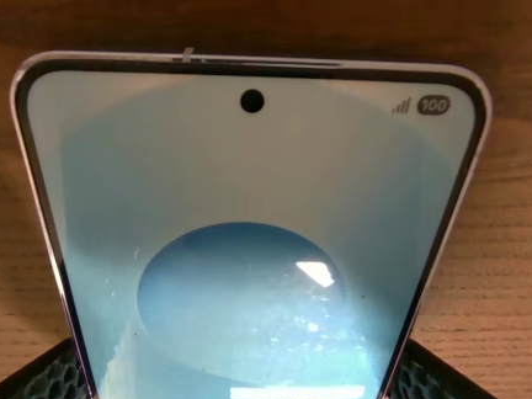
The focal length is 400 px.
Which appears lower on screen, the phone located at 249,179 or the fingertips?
the fingertips

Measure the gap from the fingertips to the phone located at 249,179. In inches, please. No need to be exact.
2

